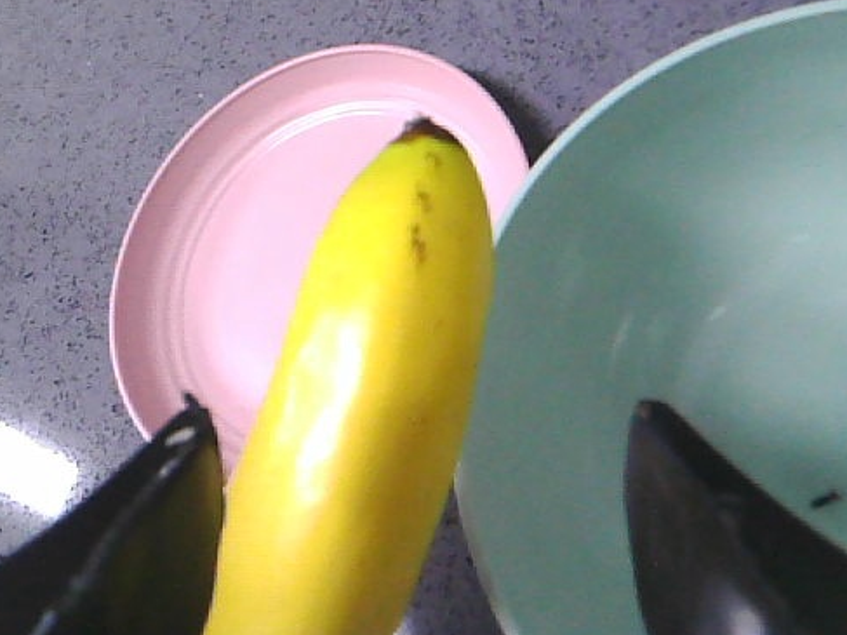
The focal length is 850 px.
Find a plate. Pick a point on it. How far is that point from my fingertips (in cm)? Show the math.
Where the fingertips would meet: at (418, 463), depth ≈ 11.7 cm
Plate: at (226, 223), depth ≈ 39.5 cm
Ahead = object depth - fingertip depth = 39.5 - 11.7 = 27.8 cm
Right of the fingertips ≈ -8.7 cm
Down from the fingertips ≈ -3.6 cm
Distance = √(ahead² + right² + down²) = √(27.8² + (-8.7)² + (-3.6)²) = 29.4 cm
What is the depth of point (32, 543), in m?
0.082
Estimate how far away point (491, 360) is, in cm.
23.2
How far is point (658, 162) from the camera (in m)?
0.253
